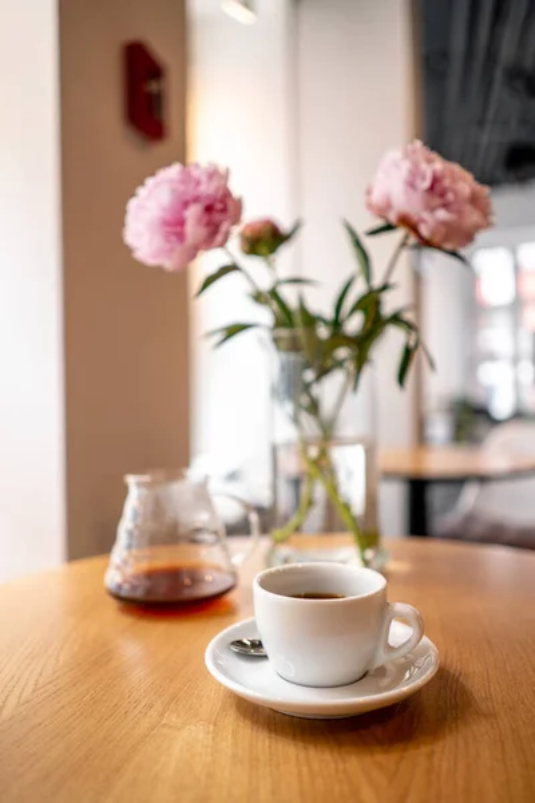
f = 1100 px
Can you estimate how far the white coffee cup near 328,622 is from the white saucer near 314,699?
Roughly 4.9cm.
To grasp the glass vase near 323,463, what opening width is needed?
Best guess: 9.5cm.
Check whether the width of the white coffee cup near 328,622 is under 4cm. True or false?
false
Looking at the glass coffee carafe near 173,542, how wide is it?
Something like 11.7cm.
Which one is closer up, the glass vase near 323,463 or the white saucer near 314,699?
The nearer one is the white saucer.
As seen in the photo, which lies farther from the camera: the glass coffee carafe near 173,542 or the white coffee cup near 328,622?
The glass coffee carafe is the farther one.
